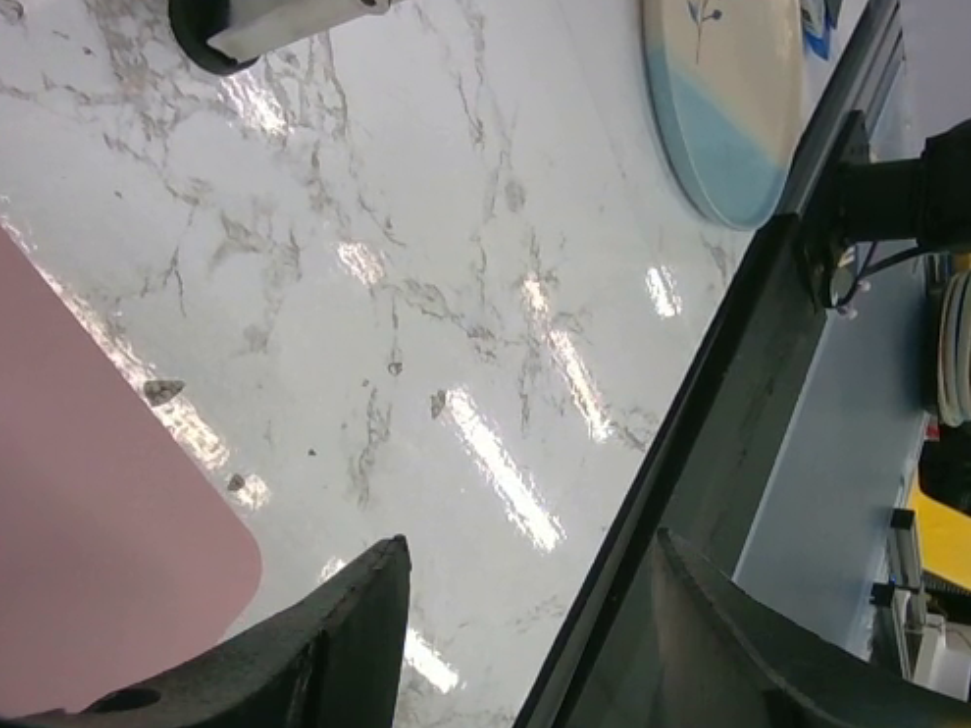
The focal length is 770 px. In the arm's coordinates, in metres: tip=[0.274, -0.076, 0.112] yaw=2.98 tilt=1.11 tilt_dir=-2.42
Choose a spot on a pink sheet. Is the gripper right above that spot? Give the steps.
Pink sheet: pixel (73, 560)
Going straight down, the gripper lands at: (224, 499)
Error right in the picture ≈ -0.046 m
Error up in the picture ≈ -0.006 m
Picture right, in the arm's axes = (cos(yaw), sin(yaw)) = (cos(2.98), sin(2.98)) = (-0.987, 0.161)
Picture up, in the arm's axes = (-sin(yaw), cos(yaw)) = (-0.161, -0.987)
Move = error right * picture right + error up * picture up = -0.046 * (-0.987, 0.161) + (-0.006) * (-0.161, -0.987) = (0.046, -0.001) m
New position = tip + move = (0.274, -0.076) + (0.046, -0.001) = (0.320, -0.077) m
Length of the move = sqrt(0.046^2 + (-0.001)^2) = 0.046 m
Lined up (within 0.02 m)? 0.046 >= 0.02, so no
